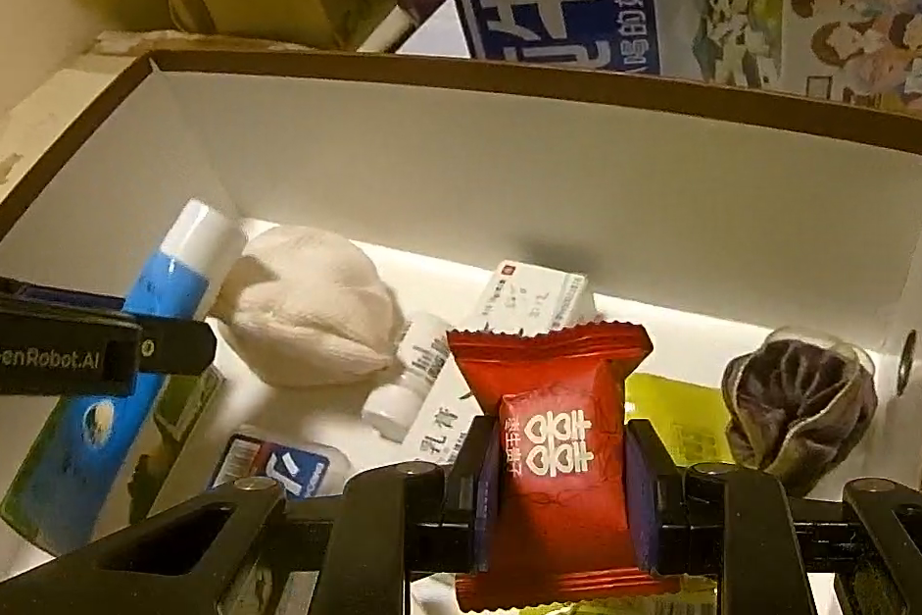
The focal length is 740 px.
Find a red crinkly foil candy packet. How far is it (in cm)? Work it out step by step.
Position in the image: (554, 389)
Endpoints: (552, 332), (568, 601)
Size in pixels = √((568 − 552)² + (601 − 332)²) = 269 px
Real size ≈ 5.3 cm
Distance from the camera = focal length × real size / size in pixels = 740 × 5.3 / 269 = 14.6 cm
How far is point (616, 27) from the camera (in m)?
0.33
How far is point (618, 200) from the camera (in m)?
0.27
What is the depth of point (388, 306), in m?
0.29
